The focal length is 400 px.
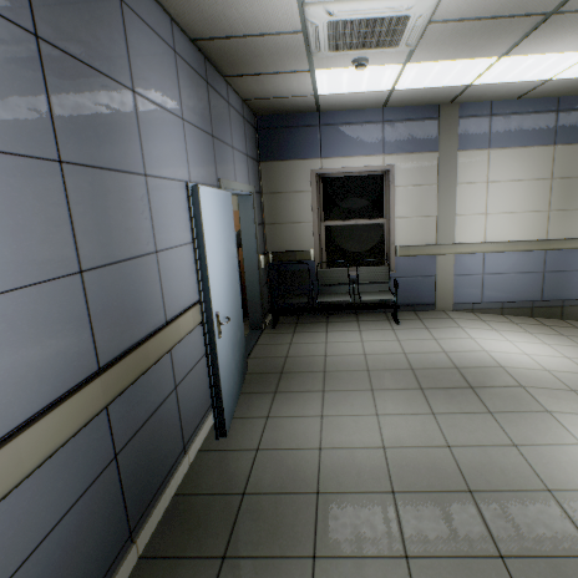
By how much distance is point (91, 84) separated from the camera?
2098mm

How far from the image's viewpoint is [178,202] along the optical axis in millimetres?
3145

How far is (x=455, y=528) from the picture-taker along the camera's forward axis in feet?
7.26

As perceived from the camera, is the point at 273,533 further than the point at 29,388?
Yes

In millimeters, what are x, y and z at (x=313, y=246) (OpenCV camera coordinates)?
(437, -721, 6779)

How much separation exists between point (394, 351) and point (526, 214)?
3.47 m

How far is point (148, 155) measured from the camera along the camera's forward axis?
8.81 ft

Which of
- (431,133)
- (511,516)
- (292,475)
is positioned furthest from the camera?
(431,133)

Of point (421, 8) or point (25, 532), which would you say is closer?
point (25, 532)

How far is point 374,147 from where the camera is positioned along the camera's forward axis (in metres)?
6.35

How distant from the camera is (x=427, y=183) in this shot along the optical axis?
6.36 m

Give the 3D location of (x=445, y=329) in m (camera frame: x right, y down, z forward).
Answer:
(2.32, 0.60, 5.72)

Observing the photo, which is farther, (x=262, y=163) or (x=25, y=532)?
(x=262, y=163)

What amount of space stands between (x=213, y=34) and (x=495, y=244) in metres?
5.18

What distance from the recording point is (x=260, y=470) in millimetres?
2906

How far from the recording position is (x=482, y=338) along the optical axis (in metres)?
5.30

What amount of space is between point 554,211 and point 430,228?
2.00 metres

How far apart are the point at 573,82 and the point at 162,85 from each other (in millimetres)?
5351

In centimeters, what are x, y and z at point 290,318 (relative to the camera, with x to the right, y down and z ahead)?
(6, 51, 689)

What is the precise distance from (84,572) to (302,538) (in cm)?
110

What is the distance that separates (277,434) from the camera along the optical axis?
336cm

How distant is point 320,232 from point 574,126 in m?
4.25

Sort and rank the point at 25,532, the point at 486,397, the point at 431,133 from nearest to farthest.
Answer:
the point at 25,532
the point at 486,397
the point at 431,133
